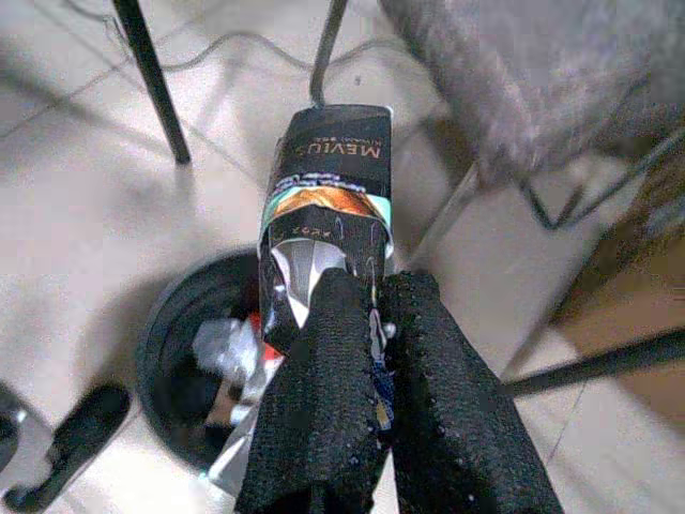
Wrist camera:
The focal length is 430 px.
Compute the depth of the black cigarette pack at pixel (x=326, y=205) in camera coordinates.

It's roughly 11.8 centimetres from the lens.

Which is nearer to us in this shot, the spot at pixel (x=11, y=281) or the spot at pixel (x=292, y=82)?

Pretty sure it's the spot at pixel (x=11, y=281).

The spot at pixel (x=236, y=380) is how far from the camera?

55.1 centimetres from the camera.

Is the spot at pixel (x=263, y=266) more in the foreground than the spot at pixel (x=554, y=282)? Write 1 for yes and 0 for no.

1

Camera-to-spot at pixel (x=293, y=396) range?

Roughly 6.3 centimetres.

